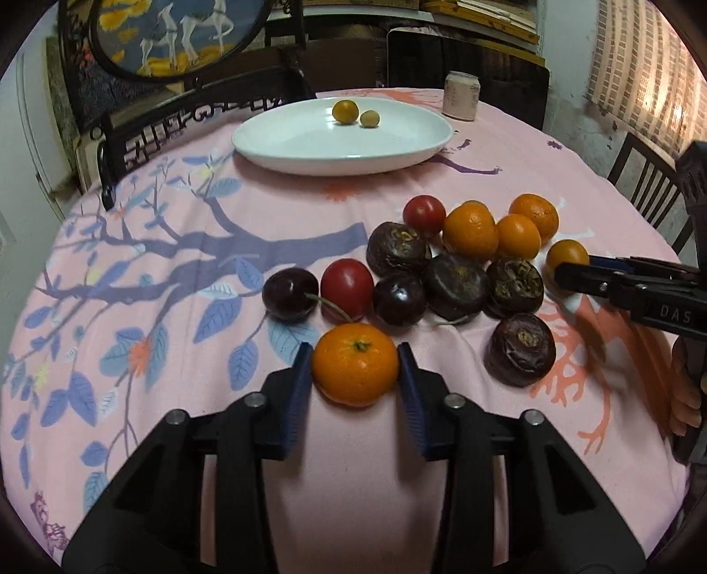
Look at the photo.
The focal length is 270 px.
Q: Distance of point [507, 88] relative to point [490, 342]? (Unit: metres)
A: 1.815 m
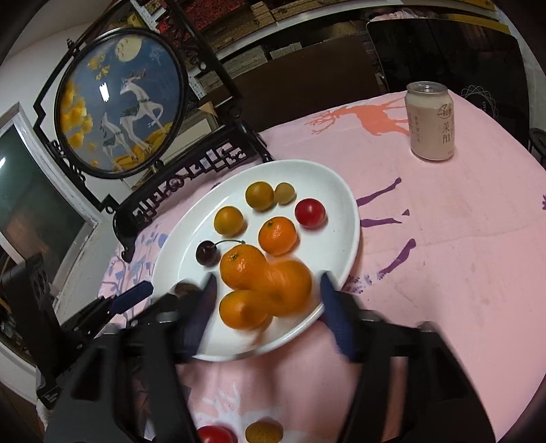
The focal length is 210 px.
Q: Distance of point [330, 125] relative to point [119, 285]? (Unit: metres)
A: 0.535 m
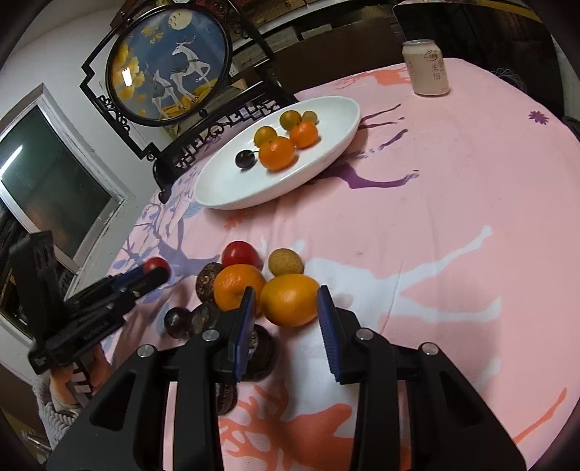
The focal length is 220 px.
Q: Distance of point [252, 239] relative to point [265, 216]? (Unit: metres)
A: 0.029 m
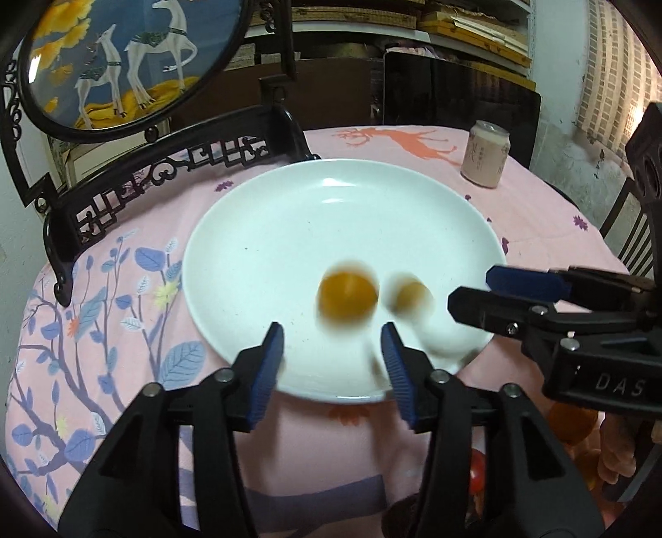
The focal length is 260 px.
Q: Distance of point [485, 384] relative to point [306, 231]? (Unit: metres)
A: 0.194 m
